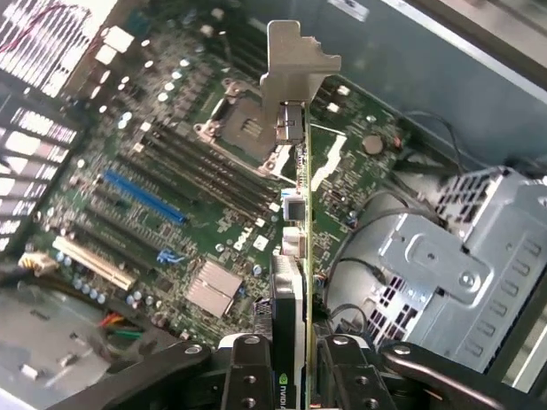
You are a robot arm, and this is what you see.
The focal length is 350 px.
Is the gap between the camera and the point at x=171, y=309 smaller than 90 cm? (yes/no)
Yes.
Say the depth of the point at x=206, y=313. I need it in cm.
I'd estimate 35 cm.
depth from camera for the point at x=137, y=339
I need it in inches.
12 in, roughly.
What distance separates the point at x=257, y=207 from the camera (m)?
Estimated at 0.35 m.
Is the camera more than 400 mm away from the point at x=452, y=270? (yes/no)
No.
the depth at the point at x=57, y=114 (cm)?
The depth is 31 cm.
